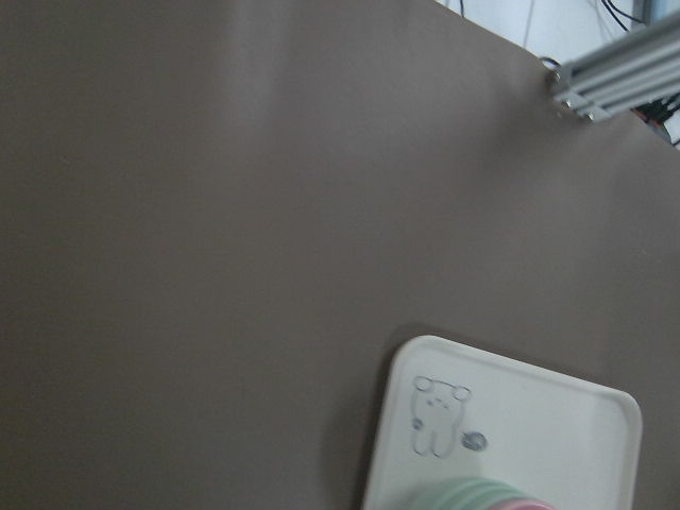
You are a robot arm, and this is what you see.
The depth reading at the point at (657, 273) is 0.53 meters.
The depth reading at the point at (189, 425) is 0.34 meters.
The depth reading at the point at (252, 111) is 0.36 meters.
